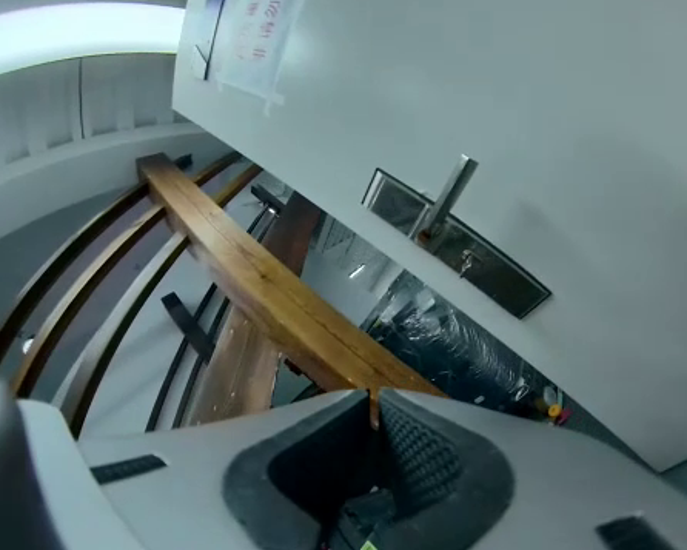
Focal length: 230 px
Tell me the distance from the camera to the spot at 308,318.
659 mm.
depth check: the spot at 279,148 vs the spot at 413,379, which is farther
The spot at 413,379.
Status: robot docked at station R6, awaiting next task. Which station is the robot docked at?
R6
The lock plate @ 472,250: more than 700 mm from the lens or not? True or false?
False.
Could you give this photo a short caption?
Tilted gripper view of a doorway
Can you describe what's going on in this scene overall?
A wrist or gripper camera looks at a tilted indoor scene, with a large pale door with a metal handle on the right. Wooden beams cross the left and middle, and something dark wrapped in shiny clear plastic is visible past the door's edge. The pale body and dark, textured jaws of the gripper fill the bottom.
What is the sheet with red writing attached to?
The pale door
